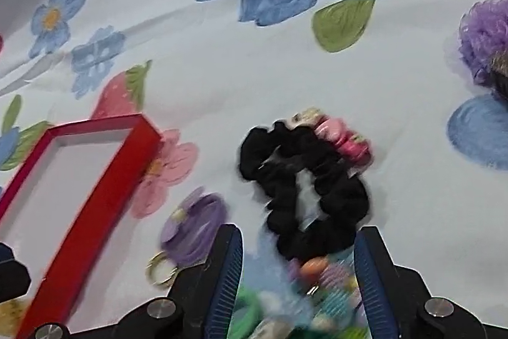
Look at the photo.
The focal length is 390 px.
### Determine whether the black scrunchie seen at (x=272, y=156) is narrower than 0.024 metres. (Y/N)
N

